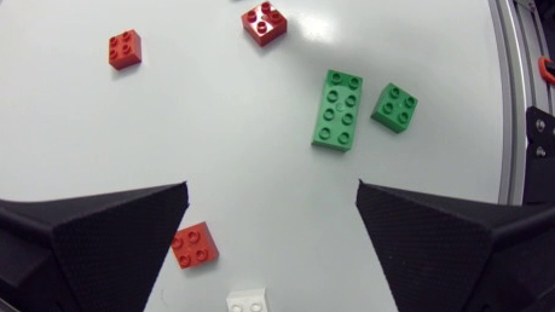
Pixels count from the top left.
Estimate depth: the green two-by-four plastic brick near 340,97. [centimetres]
Somewhere near 22.1 cm.
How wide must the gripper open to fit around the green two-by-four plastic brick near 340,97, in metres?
Roughly 0.031 m.
